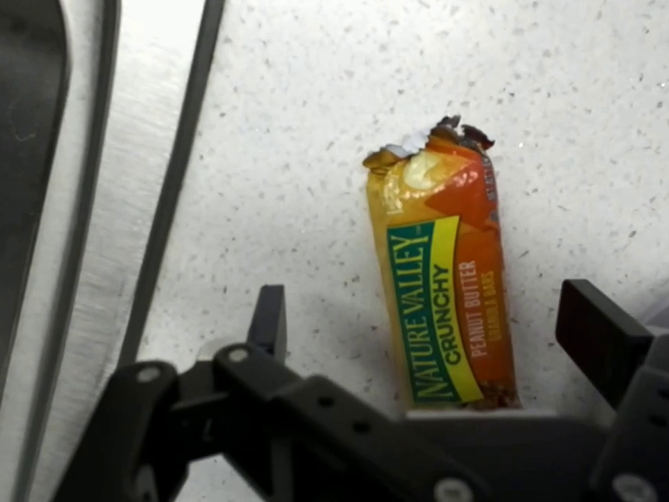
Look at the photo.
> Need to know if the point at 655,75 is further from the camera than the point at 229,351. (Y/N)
Y
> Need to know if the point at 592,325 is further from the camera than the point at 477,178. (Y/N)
N
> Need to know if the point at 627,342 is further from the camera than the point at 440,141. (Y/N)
N
